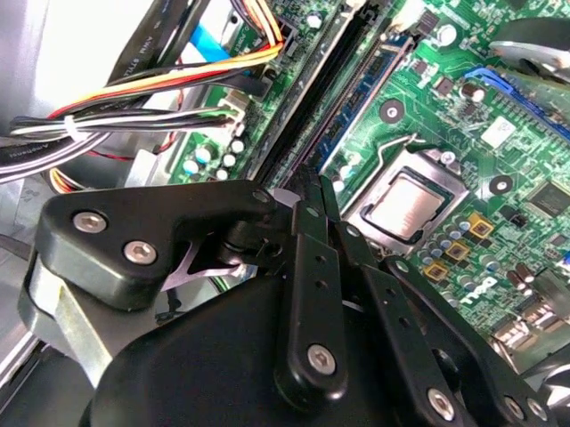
1. The spot at pixel <67, 146> — depth? Round it.
~13 centimetres
2. Measure how far the spot at pixel <215, 173> and the blue-edged ram @ <361, 101> are from each other. Round it.
~8 centimetres
3. Find which of the spot at pixel <147, 310> and the spot at pixel <141, 136> lies farther from the camera.
the spot at pixel <141, 136>
